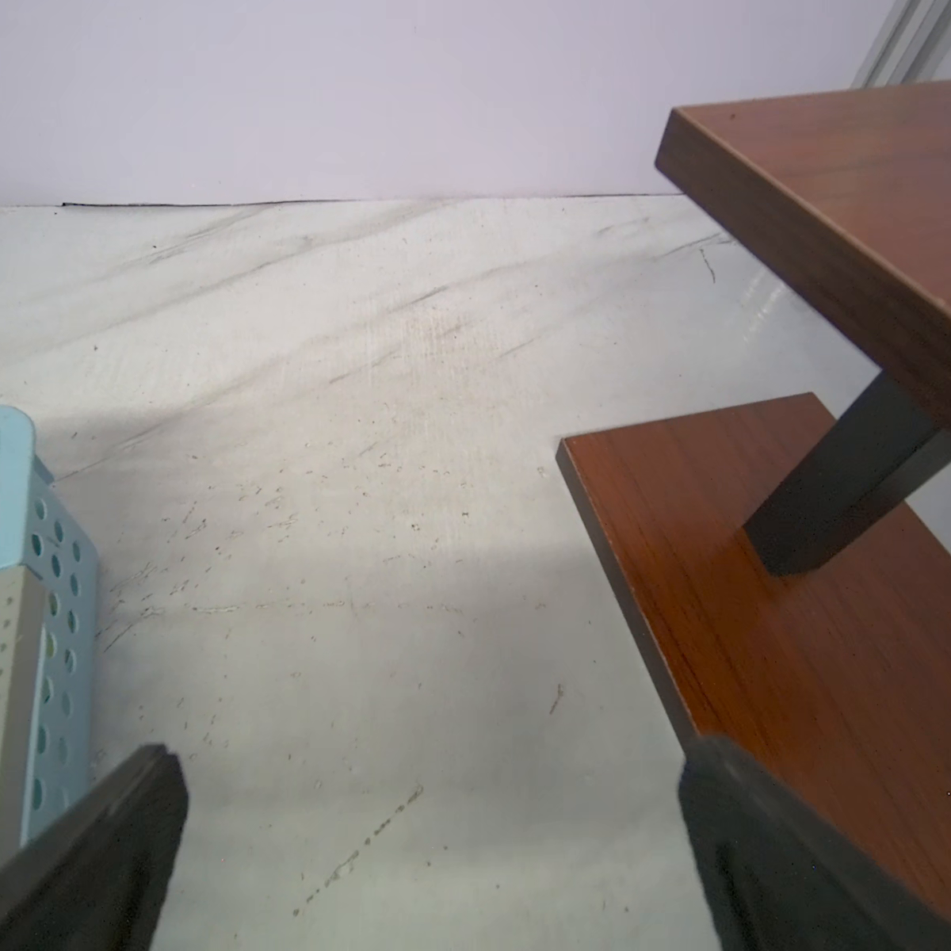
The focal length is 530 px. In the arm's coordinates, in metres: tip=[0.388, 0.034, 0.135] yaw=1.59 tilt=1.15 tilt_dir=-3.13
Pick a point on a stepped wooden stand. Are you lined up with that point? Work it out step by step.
Stepped wooden stand: pixel (827, 658)
Spot straight below the gripper: (423, 851)
Offset right in the picture ≈ 0.160 m
Offset up in the picture ≈ 0.060 m
Picture right, in the arm's axes = (cos(yaw), sin(yaw)) = (cos(1.59), sin(1.59)) = (-0.019, 1.000)
Picture up, in the arm's axes = (-sin(yaw), cos(yaw)) = (-1.000, -0.019)
Move = offset right × picture right + offset up × picture up = 0.160 × (-0.019, 1.000) + 0.060 × (-1.000, -0.019) = (-0.063, 0.159) m
Goal = tip + move = (0.388, 0.034) + (-0.063, 0.159) = (0.325, 0.193) m
Length of the move = √((-0.063)² + 0.159²) = 0.171 m
Lined up (within 0.02 m)? 0.171 ≥ 0.02, so no
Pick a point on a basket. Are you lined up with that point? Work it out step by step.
Basket: pixel (64, 592)
Spot straight below the gripper: (423, 851)
Offset right in the picture ≈ -0.139 m
Offset up in the picture ≈ 0.071 m
Picture right, in the arm's axes = (cos(yaw), sin(yaw)) = (cos(1.59), sin(1.59)) = (-0.019, 1.000)
Picture up, in the arm's axes = (-sin(yaw), cos(yaw)) = (-1.000, -0.019)
Move = offset right × picture right + offset up × picture up = -0.139 × (-0.019, 1.000) + 0.071 × (-1.000, -0.019) = (-0.068, -0.140) m
Goal = tip + move = (0.388, 0.034) + (-0.068, -0.140) = (0.320, -0.106) m
Length of the move = √((-0.068)² + (-0.140)²) = 0.156 m
Lined up (within 0.02 m)? 0.156 ≥ 0.02, so no
